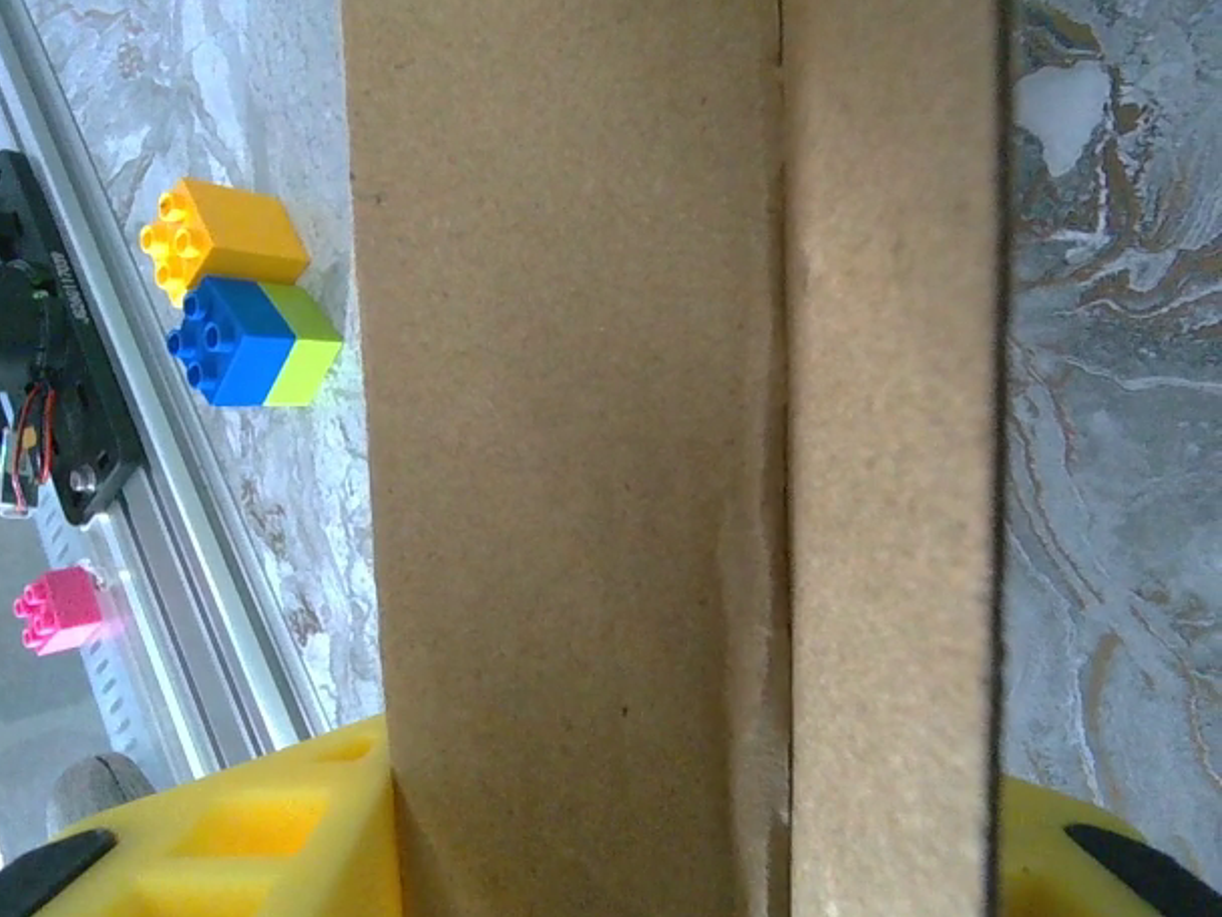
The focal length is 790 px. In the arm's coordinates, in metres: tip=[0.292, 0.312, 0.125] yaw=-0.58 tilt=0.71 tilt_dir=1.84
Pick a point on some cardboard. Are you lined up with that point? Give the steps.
Cardboard: pixel (652, 250)
Going straight down, the gripper lands at: (590, 744)
Offset right in the picture ≈ 0.020 m
Offset up in the picture ≈ 0.051 m
Picture right, in the arm's axes = (cos(yaw), sin(yaw)) = (cos(-0.58), sin(-0.58)) = (0.836, -0.548)
Picture up, in the arm's axes = (-sin(yaw), cos(yaw)) = (0.548, 0.836)
Move = offset right × picture right + offset up × picture up = 0.020 × (0.836, -0.548) + 0.051 × (0.548, 0.836) = (0.045, 0.032) m
New position = tip + move = (0.292, 0.312) + (0.045, 0.032) = (0.337, 0.344) m
Length of the move = √(0.045² + 0.032²) = 0.055 m
Lined up (within 0.02 m)? 0.055 ≥ 0.02, so no
